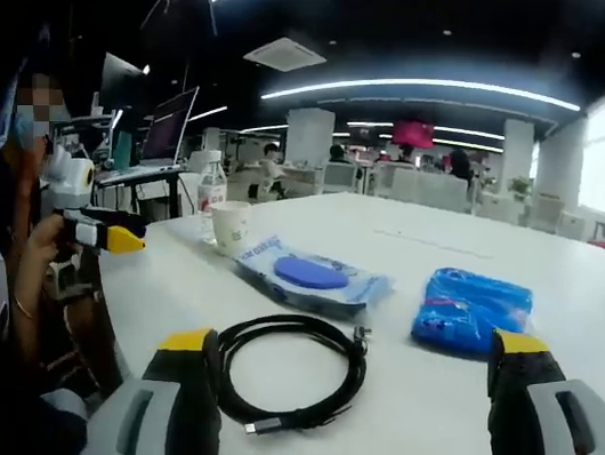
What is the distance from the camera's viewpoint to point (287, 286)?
11.21 inches

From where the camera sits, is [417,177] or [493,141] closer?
[417,177]

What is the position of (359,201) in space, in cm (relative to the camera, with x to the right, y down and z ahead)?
(24.4, -11.2, 102.7)

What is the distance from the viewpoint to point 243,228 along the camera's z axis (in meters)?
0.402

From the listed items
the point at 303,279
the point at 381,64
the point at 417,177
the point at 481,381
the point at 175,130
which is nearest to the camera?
the point at 481,381

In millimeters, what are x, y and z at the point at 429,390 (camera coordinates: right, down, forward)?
(96, 135, 144)

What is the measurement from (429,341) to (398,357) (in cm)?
3.9

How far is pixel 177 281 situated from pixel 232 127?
18.441 feet

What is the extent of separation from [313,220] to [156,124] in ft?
2.265

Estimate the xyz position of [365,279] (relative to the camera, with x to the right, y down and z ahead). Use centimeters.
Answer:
(8.4, 7.0, 31.1)

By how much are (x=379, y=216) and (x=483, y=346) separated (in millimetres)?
631

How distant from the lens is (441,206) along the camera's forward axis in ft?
3.972

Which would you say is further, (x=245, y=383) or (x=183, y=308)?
(x=183, y=308)

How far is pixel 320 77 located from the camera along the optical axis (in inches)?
158.07

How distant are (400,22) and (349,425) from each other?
342.1cm

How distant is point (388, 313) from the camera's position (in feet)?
0.843

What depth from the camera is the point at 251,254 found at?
14.47 inches

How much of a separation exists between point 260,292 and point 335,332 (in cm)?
12.1

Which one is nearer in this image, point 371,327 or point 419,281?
point 371,327

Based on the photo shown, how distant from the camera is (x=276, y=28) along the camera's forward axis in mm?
2499

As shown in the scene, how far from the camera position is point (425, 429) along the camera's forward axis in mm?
109

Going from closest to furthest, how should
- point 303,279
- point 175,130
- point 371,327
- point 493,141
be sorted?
point 371,327, point 303,279, point 175,130, point 493,141

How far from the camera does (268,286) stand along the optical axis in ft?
0.971
